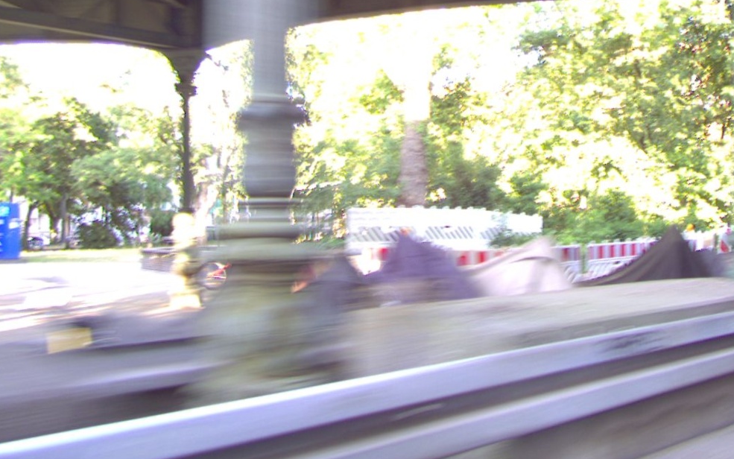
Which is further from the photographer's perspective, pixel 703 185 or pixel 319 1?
pixel 703 185

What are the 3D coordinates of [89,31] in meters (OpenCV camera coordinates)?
(-4.84, -3.33, 13.02)

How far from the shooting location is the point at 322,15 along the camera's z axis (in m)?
2.71

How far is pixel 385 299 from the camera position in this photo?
5.13 metres

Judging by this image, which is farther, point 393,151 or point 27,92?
point 27,92

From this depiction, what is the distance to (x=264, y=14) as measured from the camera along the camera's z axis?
258 centimetres

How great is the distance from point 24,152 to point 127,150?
58.1ft

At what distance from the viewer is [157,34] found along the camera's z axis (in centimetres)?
1382

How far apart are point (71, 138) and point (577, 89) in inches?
1502

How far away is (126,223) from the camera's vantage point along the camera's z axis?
59.0 metres

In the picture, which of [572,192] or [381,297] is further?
[572,192]

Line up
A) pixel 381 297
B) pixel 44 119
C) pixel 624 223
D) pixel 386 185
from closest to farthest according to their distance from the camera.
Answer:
pixel 381 297 → pixel 386 185 → pixel 624 223 → pixel 44 119

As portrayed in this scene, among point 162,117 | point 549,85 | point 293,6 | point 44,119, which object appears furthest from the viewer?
point 44,119

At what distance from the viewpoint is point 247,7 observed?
103 inches

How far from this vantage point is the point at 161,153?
4663 centimetres

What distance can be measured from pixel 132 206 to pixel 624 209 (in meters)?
44.1

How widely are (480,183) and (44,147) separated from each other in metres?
36.4

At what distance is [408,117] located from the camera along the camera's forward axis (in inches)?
784

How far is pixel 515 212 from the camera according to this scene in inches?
744

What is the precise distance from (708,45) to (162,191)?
42176 millimetres

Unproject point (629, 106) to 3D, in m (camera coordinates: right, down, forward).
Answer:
(8.90, -3.99, 24.57)

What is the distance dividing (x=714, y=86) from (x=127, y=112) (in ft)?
109

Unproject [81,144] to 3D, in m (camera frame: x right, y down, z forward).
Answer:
(-19.96, -5.79, 52.70)
